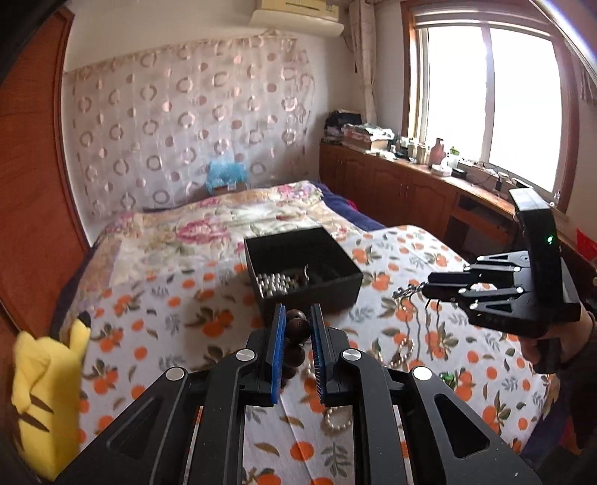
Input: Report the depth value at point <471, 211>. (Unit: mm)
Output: 1038mm
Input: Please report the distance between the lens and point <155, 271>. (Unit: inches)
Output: 30.4in
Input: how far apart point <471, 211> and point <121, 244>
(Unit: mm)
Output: 1885mm
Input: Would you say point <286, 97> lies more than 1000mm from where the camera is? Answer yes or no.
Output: yes
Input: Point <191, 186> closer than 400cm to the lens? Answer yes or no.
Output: yes
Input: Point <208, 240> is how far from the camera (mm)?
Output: 972mm
